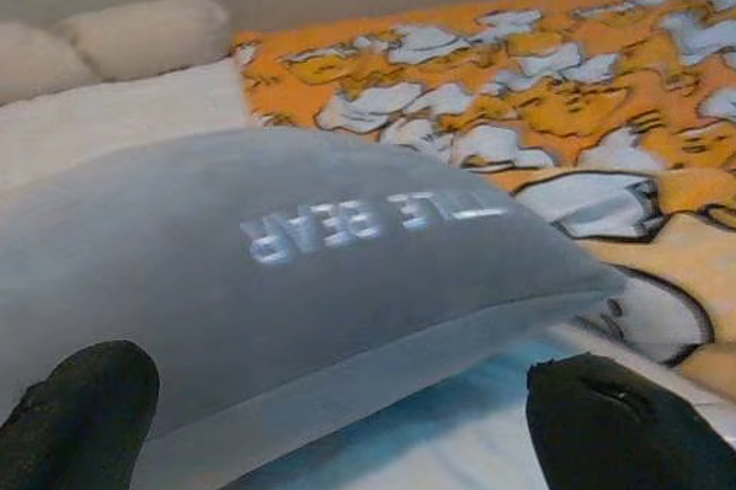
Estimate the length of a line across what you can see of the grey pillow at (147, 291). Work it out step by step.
Actual span ≈ 16.5 cm
Edges: (91, 163), (230, 480)
Span in pixels = √((230 - 91)² + (480 - 163)²) = 346 px
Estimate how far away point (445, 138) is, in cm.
62.6
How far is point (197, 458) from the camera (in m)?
0.254
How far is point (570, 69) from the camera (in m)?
0.767
